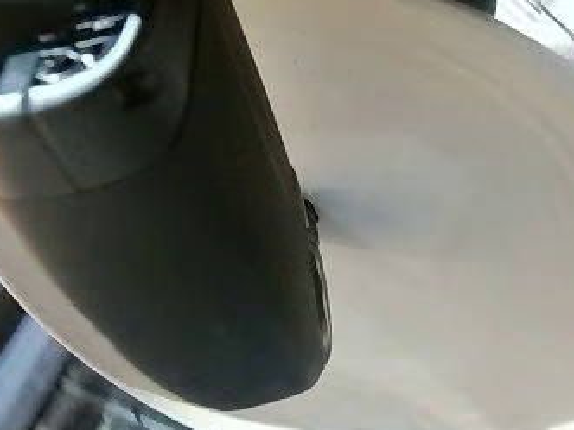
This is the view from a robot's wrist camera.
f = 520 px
Relative to the camera, point (410,121) sits at a depth of 0.098 metres.
Relative to the camera, point (483,37) sits at a depth of 0.072 metres.
Relative to the camera, point (472,194) sits at a depth of 0.111 metres.
Relative to the camera, point (524,415) sits at a depth of 0.162 metres.
Relative to the camera, point (393,116) sits at a depth of 0.099 metres.
Relative to the camera, point (500,177) sits at a depth of 0.102 metres.
The segment joining point (524,415) and point (393,116) has a length of 0.115 metres.
The picture puts point (2,187) at a depth of 0.060 metres.
